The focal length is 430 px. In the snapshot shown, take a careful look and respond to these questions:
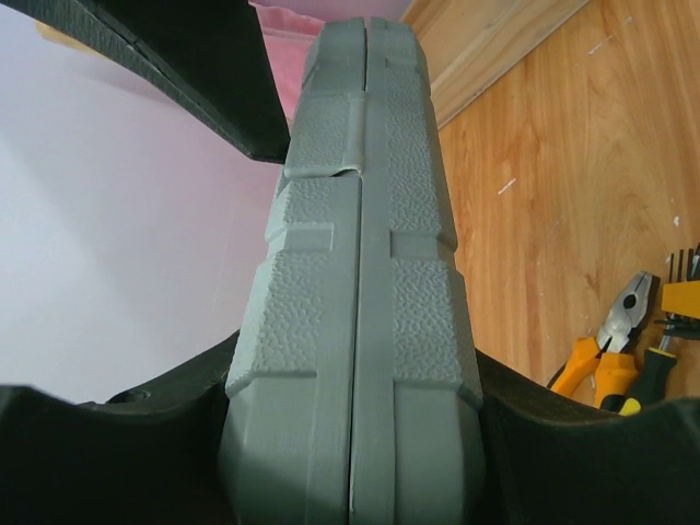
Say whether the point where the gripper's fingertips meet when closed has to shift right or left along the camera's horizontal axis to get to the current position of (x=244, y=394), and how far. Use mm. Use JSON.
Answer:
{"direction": "left", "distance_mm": 17}

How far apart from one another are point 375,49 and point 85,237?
668 mm

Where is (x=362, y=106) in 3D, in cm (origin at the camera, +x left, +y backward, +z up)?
(-0.2, -12.6, 4.7)

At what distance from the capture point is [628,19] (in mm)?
352

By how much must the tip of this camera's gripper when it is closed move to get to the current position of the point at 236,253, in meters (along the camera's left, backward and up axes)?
(0.211, -0.605, 0.042)

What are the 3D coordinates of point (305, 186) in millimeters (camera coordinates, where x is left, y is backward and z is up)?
(12, -103, 19)

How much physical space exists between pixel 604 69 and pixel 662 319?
225 mm

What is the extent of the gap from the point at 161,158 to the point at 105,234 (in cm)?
16.7

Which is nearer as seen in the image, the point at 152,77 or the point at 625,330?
the point at 152,77

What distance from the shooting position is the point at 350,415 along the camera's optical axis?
0.067 meters

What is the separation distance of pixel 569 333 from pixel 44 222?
725 mm

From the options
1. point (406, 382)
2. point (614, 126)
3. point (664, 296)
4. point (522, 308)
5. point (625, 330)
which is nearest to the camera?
point (406, 382)

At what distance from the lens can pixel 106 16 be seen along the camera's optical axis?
0.360 ft

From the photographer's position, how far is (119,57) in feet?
0.385

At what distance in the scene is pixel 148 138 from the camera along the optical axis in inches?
29.39

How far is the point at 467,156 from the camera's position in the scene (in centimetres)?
53.3

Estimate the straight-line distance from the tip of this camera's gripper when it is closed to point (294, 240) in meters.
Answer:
0.063

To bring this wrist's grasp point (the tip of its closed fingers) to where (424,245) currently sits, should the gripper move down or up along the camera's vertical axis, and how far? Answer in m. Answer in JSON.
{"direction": "up", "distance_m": 0.023}

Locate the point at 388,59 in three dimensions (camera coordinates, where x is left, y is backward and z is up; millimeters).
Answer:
(-11, -149, 72)

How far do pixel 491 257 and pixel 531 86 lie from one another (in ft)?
0.609

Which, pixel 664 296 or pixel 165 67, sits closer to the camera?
pixel 165 67

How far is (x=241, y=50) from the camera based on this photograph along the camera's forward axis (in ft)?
0.425

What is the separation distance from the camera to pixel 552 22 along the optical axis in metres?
0.423

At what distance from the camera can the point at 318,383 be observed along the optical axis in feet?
0.233

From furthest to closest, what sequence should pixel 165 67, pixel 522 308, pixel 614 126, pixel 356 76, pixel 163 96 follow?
pixel 163 96, pixel 522 308, pixel 614 126, pixel 356 76, pixel 165 67

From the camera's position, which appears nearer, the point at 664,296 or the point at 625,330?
the point at 664,296

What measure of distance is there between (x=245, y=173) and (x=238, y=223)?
104mm
